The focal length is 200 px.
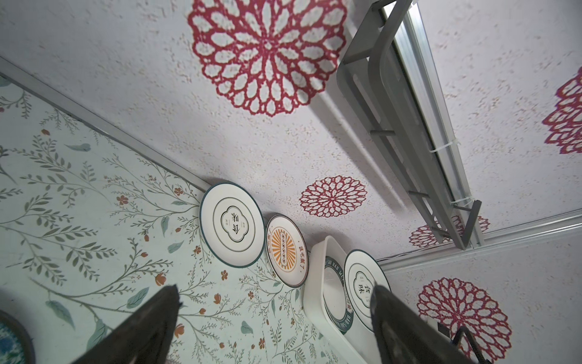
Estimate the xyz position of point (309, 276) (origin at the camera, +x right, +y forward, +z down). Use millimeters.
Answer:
(97, 556, 247)

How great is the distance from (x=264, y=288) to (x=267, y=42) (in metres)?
0.44

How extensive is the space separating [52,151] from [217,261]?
29.2 cm

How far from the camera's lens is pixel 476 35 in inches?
10.36

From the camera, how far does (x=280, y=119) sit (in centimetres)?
36.6

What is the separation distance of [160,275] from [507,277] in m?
0.90

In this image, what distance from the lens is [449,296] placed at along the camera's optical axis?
2.128 ft

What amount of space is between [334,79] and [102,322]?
0.43 meters

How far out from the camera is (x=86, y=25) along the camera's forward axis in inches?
10.46

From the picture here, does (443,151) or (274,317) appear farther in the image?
(274,317)

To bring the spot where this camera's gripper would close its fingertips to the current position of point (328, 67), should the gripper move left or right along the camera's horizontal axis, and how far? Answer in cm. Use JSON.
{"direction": "right", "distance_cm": 8.2}

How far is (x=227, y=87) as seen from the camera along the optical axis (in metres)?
0.33

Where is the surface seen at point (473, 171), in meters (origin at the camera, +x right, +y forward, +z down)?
(0.437, 0.443, -0.018)

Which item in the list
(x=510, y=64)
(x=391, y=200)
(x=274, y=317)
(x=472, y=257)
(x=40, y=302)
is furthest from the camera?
(x=472, y=257)

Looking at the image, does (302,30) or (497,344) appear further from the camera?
(497,344)

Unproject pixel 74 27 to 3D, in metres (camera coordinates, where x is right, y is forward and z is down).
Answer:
(-0.262, 0.266, -0.190)

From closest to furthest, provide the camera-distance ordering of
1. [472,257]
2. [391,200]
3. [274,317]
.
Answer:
1. [274,317]
2. [391,200]
3. [472,257]

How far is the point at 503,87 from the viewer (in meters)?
0.31

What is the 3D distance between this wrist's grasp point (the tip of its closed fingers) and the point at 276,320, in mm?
419

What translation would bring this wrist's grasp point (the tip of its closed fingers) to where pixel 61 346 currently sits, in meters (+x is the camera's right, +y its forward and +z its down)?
(-0.224, 0.120, 0.114)

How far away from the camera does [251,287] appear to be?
1.407ft

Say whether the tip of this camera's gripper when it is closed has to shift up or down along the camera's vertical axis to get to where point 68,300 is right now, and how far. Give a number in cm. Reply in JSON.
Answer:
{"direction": "down", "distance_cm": 7.8}

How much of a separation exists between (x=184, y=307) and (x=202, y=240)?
0.11 metres

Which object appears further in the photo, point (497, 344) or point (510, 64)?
point (497, 344)

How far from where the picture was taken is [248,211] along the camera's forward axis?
50.6 cm

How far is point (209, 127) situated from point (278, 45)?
181mm

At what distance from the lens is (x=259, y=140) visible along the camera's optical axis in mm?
402
